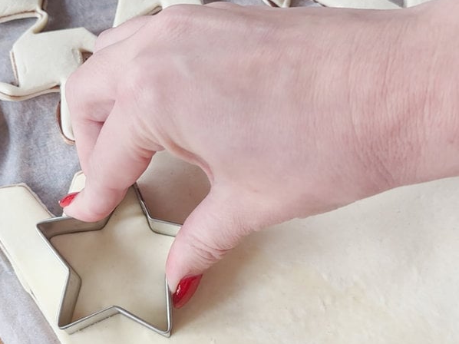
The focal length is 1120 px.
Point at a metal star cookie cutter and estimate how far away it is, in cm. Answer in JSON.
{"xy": [77, 282], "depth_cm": 38.0}
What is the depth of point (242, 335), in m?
0.376
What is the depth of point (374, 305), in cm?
38.0
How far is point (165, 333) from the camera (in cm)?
37.2
